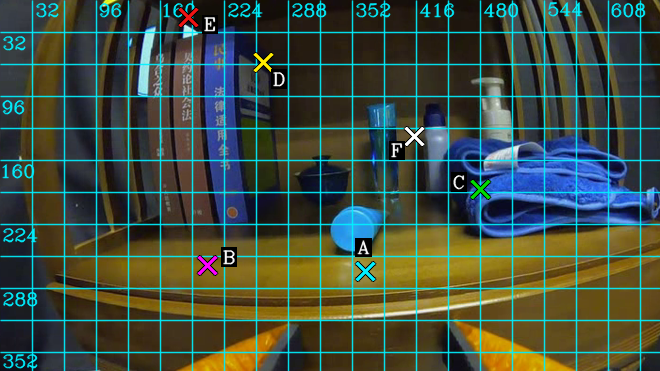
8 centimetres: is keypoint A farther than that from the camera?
Yes
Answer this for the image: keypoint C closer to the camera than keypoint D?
Yes
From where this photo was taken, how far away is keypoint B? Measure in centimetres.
Close to 21.5 centimetres.
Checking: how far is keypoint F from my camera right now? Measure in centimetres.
Around 50.3 centimetres.
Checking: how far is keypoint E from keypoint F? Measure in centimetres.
Somewhere around 46.0 centimetres.
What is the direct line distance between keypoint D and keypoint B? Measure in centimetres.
Looks like 37.2 centimetres.
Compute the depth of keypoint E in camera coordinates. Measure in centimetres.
I'd say 40.4 centimetres.
